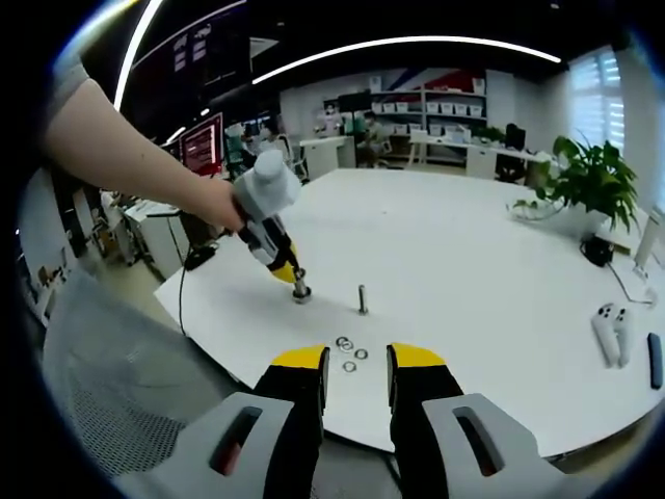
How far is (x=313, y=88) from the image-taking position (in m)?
5.054

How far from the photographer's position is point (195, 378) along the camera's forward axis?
0.831ft

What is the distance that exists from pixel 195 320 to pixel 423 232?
579 millimetres

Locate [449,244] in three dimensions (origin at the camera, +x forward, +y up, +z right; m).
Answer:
(0.495, 0.013, 0.244)

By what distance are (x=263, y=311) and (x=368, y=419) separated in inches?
10.38

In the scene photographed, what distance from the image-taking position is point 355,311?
1.173 ft

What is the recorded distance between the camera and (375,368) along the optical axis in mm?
265

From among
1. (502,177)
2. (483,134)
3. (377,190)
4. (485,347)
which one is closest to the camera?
(485,347)

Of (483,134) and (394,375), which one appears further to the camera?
(483,134)

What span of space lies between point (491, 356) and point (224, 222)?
41.5cm

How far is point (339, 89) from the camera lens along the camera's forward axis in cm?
492.9

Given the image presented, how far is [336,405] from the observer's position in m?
0.223

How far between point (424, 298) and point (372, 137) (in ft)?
16.465

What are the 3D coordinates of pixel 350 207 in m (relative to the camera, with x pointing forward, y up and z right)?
(0.746, 0.146, 0.008)

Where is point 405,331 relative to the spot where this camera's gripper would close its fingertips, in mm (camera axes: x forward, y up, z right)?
(185, -68, 76)

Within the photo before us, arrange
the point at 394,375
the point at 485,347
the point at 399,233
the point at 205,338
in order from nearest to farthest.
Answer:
1. the point at 394,375
2. the point at 485,347
3. the point at 205,338
4. the point at 399,233

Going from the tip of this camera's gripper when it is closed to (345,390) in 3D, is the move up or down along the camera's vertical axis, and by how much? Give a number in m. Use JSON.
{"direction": "down", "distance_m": 0.124}

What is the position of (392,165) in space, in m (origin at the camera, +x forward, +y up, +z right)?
(4.576, 1.871, 0.973)

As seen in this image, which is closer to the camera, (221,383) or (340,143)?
(221,383)

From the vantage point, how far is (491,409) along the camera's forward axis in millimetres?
46

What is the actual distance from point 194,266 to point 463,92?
5.817m

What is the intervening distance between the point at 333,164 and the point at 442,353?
153.17 inches

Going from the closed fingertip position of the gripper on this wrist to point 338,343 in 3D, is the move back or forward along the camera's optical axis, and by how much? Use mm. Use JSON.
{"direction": "forward", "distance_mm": 179}

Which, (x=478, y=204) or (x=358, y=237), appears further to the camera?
(x=478, y=204)

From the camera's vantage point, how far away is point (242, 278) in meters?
0.466

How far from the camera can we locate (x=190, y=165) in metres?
0.728

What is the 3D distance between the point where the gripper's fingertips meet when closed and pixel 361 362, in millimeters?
179
